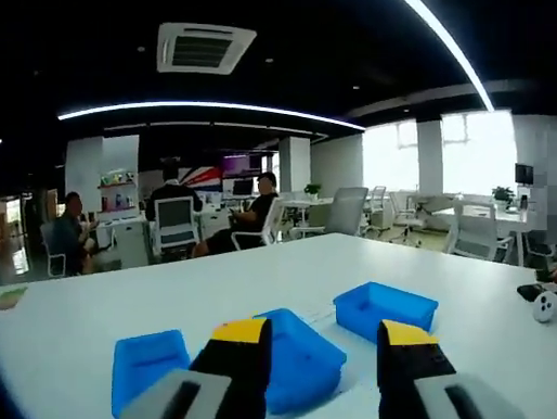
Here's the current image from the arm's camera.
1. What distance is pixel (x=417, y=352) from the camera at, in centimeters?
It's about 6.4 centimeters away.
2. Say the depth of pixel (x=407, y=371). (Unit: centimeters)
5.4 centimeters, roughly.
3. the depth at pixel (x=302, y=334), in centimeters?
Estimated at 32.8 centimeters.
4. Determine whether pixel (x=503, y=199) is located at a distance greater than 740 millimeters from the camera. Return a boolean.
true
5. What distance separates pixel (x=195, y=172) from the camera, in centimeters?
Depth: 483.7 centimeters.
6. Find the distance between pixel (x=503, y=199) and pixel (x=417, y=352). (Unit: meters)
Roughly 3.094 meters in a straight line.
